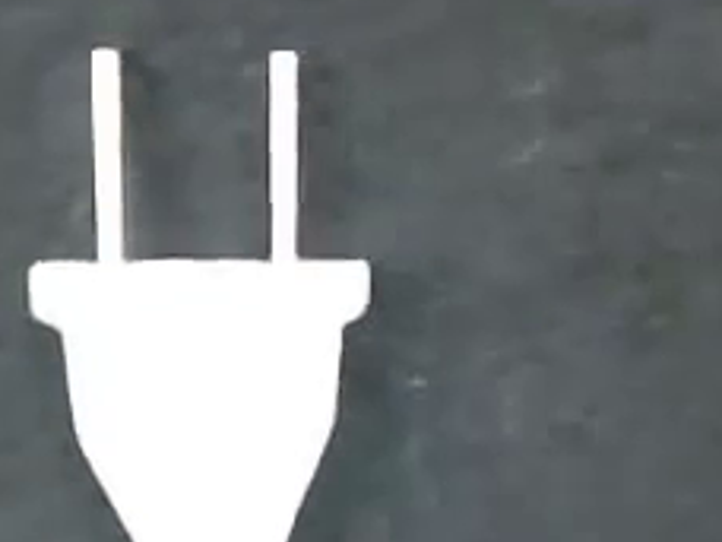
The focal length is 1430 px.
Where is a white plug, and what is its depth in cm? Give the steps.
Position in the image: (201, 362)
Endpoints: (68, 372), (329, 425)
Apparent size = √((329 - 68)² + (425 - 372)²) = 266 px
Real size ≈ 2.0 cm
Depth = focal length · real size / apparent size = 1430 · 2.0 / 266 = 10.8 cm
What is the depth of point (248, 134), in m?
0.109
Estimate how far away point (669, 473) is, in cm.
12.3
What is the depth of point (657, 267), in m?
0.115
